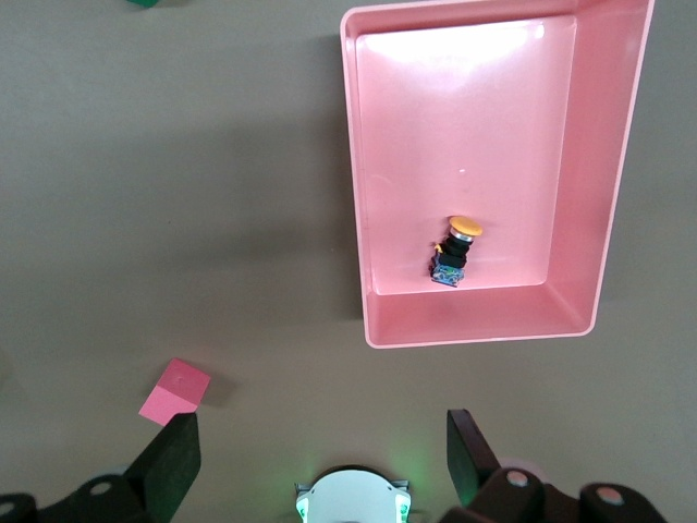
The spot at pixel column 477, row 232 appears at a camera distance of 0.476 m.
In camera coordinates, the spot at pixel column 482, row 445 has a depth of 0.122 m.
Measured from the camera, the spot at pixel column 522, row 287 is 0.533 m away.
